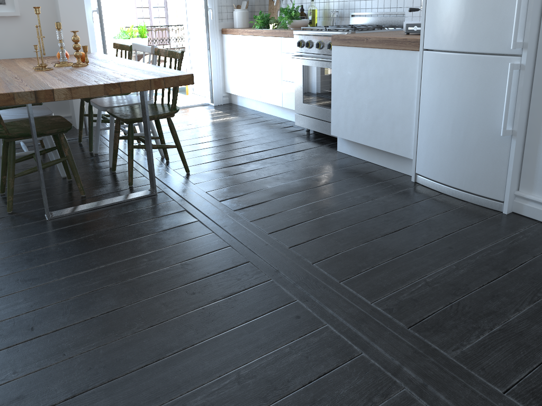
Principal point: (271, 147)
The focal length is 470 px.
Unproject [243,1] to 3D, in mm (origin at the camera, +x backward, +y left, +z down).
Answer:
(-5338, 312, -1670)

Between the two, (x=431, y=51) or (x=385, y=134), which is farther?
(x=385, y=134)

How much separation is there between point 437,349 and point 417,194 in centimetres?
132

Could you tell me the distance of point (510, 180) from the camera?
2379 millimetres

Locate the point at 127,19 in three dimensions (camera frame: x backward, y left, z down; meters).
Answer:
(-12.75, 3.92, -3.50)

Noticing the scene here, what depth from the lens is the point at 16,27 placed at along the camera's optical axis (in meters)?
4.23

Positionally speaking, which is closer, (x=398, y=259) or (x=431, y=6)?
(x=398, y=259)

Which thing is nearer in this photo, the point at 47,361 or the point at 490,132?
the point at 47,361

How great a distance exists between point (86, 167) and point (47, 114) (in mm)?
503

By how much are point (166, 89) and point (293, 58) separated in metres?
3.05

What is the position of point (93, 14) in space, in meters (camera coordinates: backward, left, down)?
(-15.96, 6.06, -4.58)

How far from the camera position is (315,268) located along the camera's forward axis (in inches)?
77.4

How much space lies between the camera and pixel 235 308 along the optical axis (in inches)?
67.6

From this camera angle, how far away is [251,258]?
2.07m

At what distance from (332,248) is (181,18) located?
1253cm

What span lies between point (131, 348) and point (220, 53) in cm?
427

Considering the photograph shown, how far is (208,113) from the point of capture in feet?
16.7

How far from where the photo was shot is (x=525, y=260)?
1.99 metres

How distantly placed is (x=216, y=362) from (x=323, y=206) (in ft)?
4.18

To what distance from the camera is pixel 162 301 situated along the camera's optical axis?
1778mm

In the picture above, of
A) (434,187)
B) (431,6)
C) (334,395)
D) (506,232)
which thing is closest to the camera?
(334,395)

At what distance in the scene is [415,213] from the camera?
2466 mm

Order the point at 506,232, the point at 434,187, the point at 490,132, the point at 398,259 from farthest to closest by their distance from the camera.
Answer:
the point at 434,187
the point at 490,132
the point at 506,232
the point at 398,259
